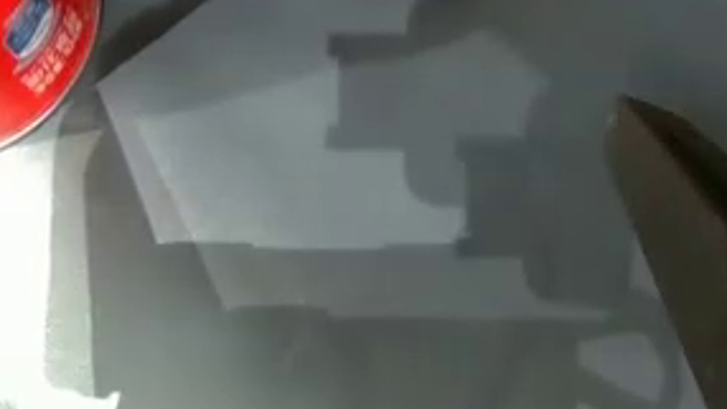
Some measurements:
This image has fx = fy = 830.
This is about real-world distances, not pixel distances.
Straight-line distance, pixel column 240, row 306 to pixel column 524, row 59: 7.9 centimetres.
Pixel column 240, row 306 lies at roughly 16.7 centimetres from the camera.
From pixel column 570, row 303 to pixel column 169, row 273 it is 8.0 centimetres.
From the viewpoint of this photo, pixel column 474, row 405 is 16.9 centimetres away.
